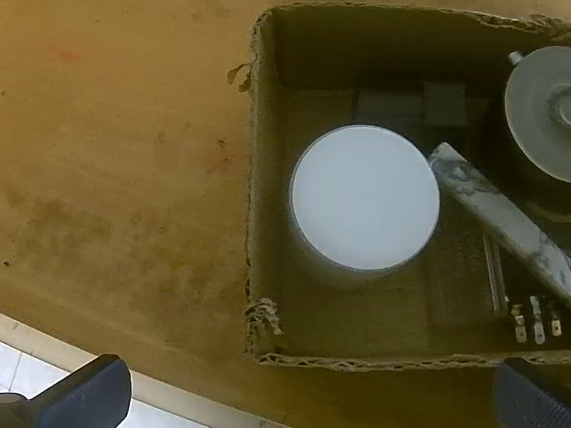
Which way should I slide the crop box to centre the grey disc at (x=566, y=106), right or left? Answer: right
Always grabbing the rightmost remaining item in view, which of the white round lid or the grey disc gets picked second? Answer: the white round lid
